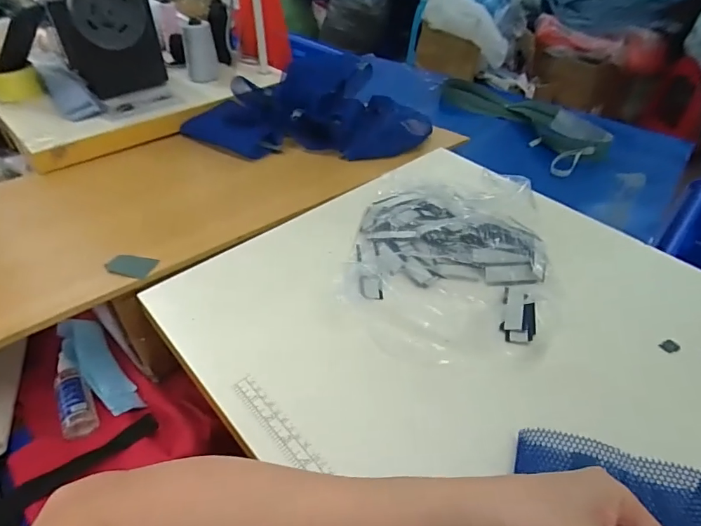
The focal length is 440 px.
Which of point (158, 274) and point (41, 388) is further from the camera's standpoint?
point (41, 388)

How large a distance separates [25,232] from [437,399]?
618 mm

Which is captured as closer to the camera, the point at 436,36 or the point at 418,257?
the point at 418,257

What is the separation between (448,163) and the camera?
2.047 feet

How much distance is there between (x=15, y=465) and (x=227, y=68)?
2.664ft

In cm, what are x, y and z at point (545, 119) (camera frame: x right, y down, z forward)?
(41.5, -30.4, 94.2)

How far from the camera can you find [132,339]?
538 millimetres

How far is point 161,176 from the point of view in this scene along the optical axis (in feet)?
2.48

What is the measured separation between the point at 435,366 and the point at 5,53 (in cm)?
92.5

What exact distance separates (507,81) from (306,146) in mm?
1424

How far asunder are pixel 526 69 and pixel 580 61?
243 mm

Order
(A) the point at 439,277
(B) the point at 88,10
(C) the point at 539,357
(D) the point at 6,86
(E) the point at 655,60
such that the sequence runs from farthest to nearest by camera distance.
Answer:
(E) the point at 655,60, (D) the point at 6,86, (B) the point at 88,10, (A) the point at 439,277, (C) the point at 539,357

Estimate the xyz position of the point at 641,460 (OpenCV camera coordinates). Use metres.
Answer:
(0.219, 0.148, 0.332)

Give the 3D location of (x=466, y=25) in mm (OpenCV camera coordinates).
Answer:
(460, -940, 1755)

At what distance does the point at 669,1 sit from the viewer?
1914mm

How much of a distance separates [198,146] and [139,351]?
400mm

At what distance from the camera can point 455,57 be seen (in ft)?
6.18

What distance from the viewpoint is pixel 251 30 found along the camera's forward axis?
36.98 inches

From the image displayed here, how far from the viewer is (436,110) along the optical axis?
1.06m

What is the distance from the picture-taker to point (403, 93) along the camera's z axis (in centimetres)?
110.9

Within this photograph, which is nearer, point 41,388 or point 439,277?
point 439,277

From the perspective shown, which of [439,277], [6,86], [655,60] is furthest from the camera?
[655,60]

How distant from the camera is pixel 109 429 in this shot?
52.7cm
